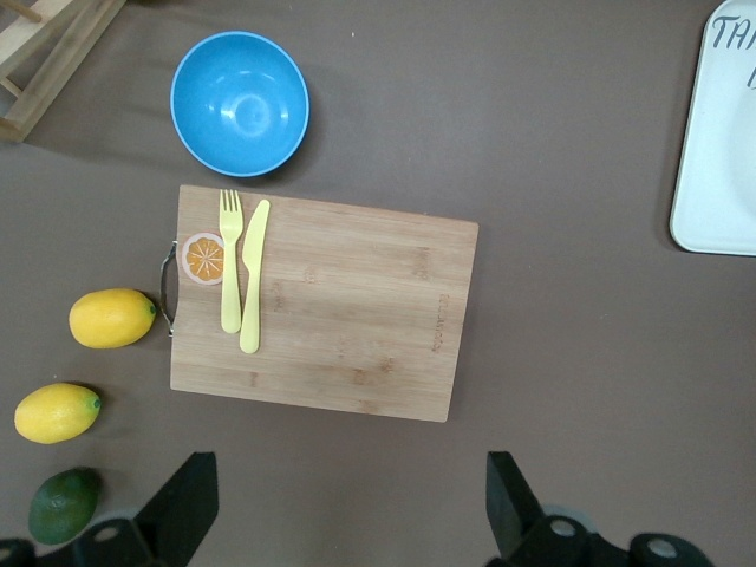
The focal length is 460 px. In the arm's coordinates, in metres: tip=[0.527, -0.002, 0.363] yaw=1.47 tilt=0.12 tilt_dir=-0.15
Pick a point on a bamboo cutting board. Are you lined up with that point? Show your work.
Bamboo cutting board: at (363, 286)
Where the gripper would land: (374, 278)
Offset right in the picture ~ -0.013 m
Offset up in the picture ~ -0.008 m
Picture right, in the arm's axes = (cos(yaw), sin(yaw)) = (cos(1.47), sin(1.47)) = (0.101, 0.995)
Picture up, in the arm's axes = (-sin(yaw), cos(yaw)) = (-0.995, 0.101)
Move = offset right * picture right + offset up * picture up = -0.013 * (0.101, 0.995) + (-0.008) * (-0.995, 0.101) = (0.007, -0.014) m
New position = tip + move = (0.527, -0.002) + (0.007, -0.014) = (0.534, -0.016) m
Length of the move = sqrt(0.007**2 + (-0.014)**2) = 0.016 m
Lined up (within 0.02 m)? 0.016 < 0.02, so yes
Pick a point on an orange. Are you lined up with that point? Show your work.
Orange: at (203, 248)
Where the gripper would land: (374, 278)
Offset right in the picture ~ -0.188 m
Offset up in the picture ~ 0.037 m
Picture right, in the arm's axes = (cos(yaw), sin(yaw)) = (cos(1.47), sin(1.47)) = (0.101, 0.995)
Picture up, in the arm's axes = (-sin(yaw), cos(yaw)) = (-0.995, 0.101)
Move = offset right * picture right + offset up * picture up = -0.188 * (0.101, 0.995) + 0.037 * (-0.995, 0.101) = (-0.056, -0.183) m
New position = tip + move = (0.527, -0.002) + (-0.056, -0.183) = (0.471, -0.185) m
Length of the move = sqrt((-0.056)**2 + (-0.183)**2) = 0.191 m
Lined up (within 0.02 m)? 0.191 >= 0.02, so no
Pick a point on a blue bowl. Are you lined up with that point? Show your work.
Blue bowl: at (240, 100)
Where the gripper would land: (374, 278)
Offset right in the picture ~ -0.139 m
Offset up in the picture ~ 0.192 m
Picture right, in the arm's axes = (cos(yaw), sin(yaw)) = (cos(1.47), sin(1.47)) = (0.101, 0.995)
Picture up, in the arm's axes = (-sin(yaw), cos(yaw)) = (-0.995, 0.101)
Move = offset right * picture right + offset up * picture up = -0.139 * (0.101, 0.995) + 0.192 * (-0.995, 0.101) = (-0.205, -0.119) m
New position = tip + move = (0.527, -0.002) + (-0.205, -0.119) = (0.322, -0.121) m
Length of the move = sqrt((-0.205)**2 + (-0.119)**2) = 0.237 m
Lined up (within 0.02 m)? 0.237 >= 0.02, so no
